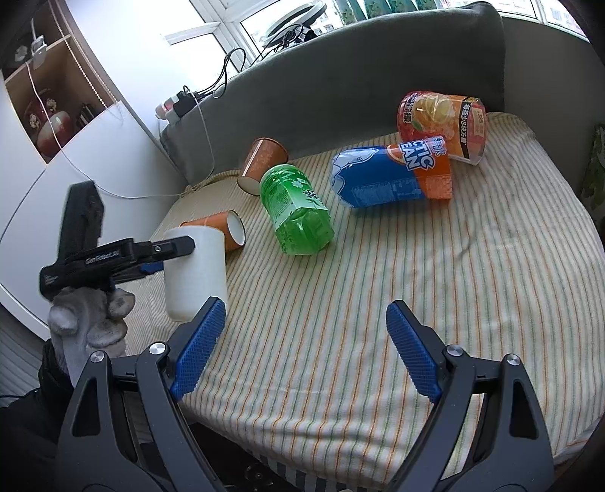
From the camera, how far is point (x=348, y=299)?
19.7 centimetres.
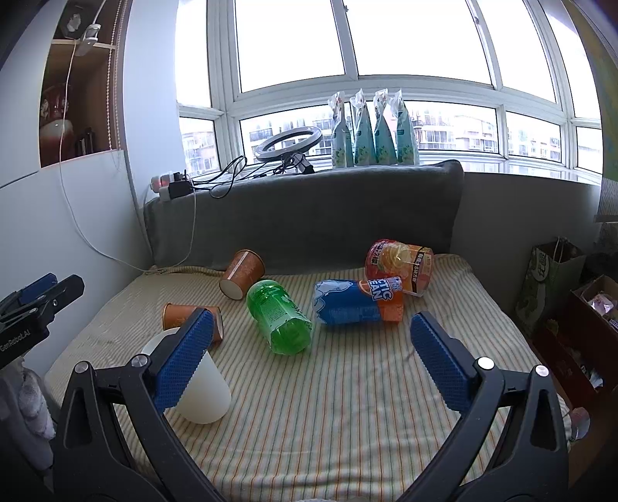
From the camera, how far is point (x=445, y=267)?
41.8 centimetres.
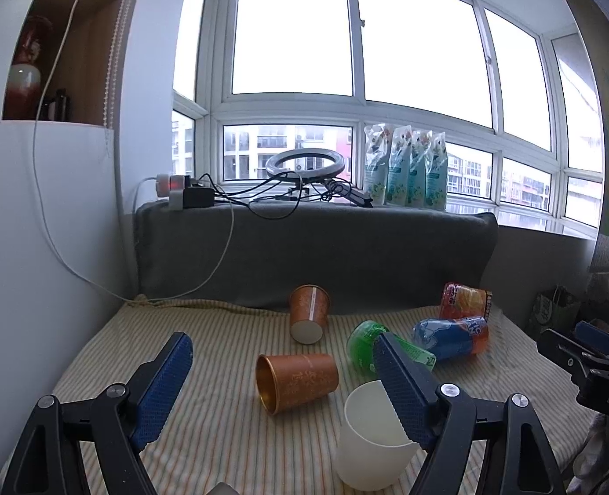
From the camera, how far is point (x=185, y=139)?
104.8 centimetres.
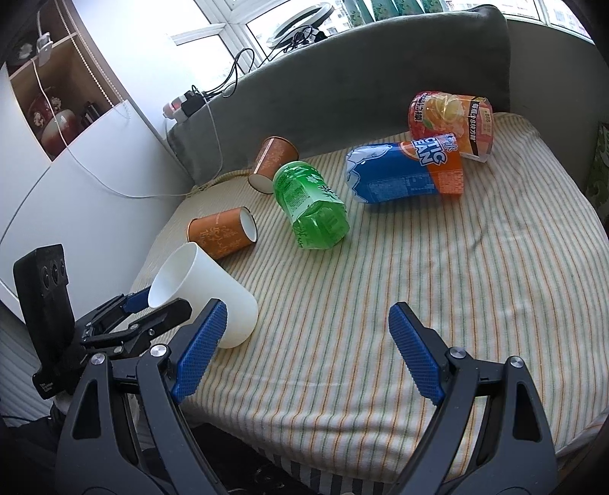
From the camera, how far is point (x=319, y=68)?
33.6 centimetres.
